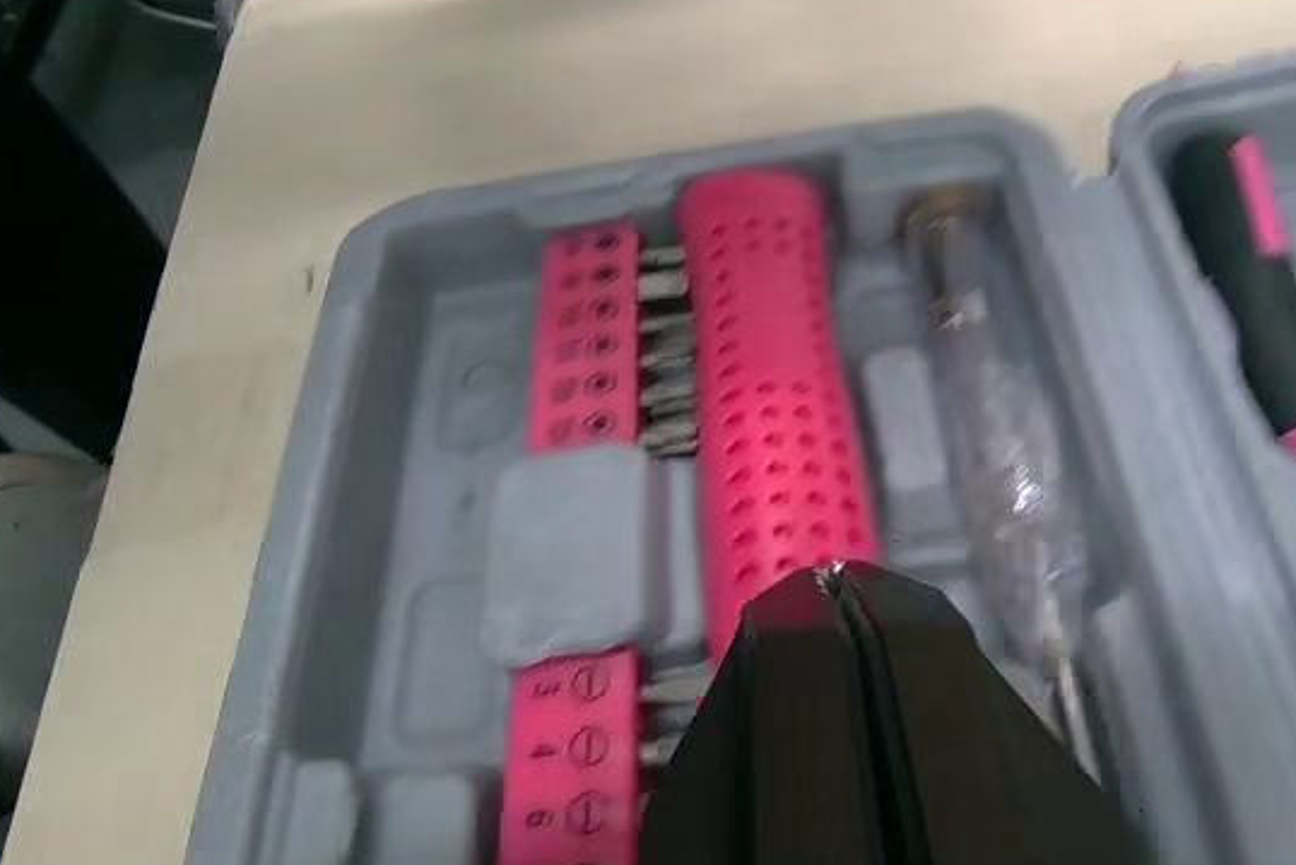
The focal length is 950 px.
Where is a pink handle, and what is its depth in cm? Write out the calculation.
Pixel: (772, 408)
Edge pixels: (700, 420), (854, 409)
Span in pixels = sqrt((854 - 700)^2 + (420 - 409)^2) = 154 px
Physical span: about 2.2 cm
Depth = focal length * physical span / span in pixels = 950 * 2.2 / 154 = 13.6 cm
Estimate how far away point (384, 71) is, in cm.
24.9
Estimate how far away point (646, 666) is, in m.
0.120
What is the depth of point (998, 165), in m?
0.149
